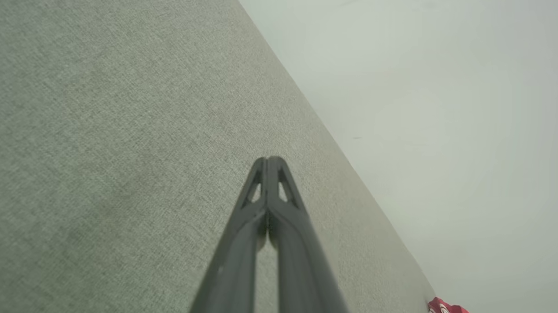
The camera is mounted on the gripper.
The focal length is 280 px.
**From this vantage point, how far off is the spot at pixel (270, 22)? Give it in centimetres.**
57.4 centimetres

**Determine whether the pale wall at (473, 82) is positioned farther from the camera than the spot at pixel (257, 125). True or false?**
true

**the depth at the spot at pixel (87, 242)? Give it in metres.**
0.136 metres

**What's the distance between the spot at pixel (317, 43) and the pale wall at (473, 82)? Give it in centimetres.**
32.9 centimetres

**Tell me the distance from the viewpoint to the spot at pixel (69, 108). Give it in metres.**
0.151 metres

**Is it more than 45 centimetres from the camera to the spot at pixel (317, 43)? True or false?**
true

